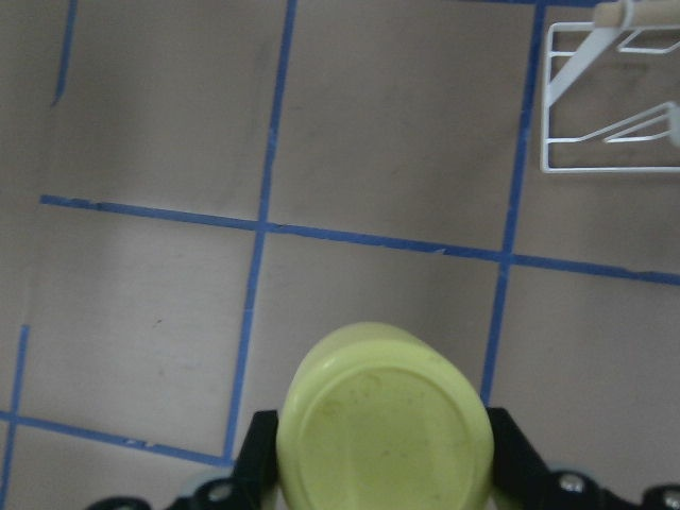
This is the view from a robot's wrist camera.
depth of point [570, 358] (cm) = 45.0
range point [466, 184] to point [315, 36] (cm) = 20.8
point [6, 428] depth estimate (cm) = 53.5
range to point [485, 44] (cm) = 46.0
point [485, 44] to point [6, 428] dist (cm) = 64.0
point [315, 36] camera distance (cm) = 48.4
